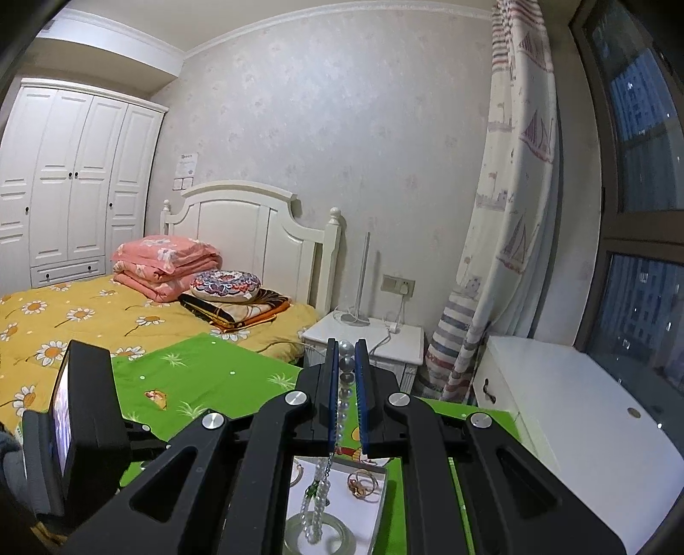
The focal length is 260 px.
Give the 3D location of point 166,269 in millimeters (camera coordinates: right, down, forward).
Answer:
(-967, -72, 1206)

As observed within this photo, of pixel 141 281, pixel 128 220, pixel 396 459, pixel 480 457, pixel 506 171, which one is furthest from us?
pixel 128 220

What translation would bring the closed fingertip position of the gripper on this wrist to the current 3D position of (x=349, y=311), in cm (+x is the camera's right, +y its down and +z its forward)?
(2.7, 12.8, 133.5)

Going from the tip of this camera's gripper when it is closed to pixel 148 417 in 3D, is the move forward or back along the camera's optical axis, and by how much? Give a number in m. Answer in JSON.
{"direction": "forward", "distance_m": 0.180}

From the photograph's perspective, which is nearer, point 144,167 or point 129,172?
point 129,172

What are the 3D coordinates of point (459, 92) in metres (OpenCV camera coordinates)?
(0.668, -1.097, 1.119)

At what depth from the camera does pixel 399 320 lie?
136.4cm

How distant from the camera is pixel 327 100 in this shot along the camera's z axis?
4.392 ft

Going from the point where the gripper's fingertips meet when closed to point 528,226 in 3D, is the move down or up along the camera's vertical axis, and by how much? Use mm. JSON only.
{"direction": "up", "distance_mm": 211}

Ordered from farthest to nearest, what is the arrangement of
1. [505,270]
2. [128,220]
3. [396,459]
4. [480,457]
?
[128,220]
[505,270]
[396,459]
[480,457]

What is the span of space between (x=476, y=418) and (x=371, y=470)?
1.021 ft

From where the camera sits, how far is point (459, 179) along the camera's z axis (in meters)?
1.209

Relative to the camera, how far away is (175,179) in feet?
5.858

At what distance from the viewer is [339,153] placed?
4.501ft

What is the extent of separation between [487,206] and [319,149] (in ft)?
3.226

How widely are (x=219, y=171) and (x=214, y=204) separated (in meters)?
0.262

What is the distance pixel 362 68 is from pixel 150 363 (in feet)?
5.909

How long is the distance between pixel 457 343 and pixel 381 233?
2.275ft

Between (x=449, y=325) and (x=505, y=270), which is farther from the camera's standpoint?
(x=449, y=325)

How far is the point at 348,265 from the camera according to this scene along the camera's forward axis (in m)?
1.448

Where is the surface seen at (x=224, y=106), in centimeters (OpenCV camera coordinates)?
(-92.2, -136.1, 155.0)

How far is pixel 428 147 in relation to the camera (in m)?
1.229

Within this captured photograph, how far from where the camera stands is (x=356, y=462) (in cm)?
29.7

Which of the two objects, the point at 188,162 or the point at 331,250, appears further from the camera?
the point at 188,162

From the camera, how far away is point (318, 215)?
145.8 cm

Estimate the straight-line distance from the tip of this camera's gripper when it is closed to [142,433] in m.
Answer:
0.190

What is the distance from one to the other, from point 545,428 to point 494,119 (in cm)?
121.0
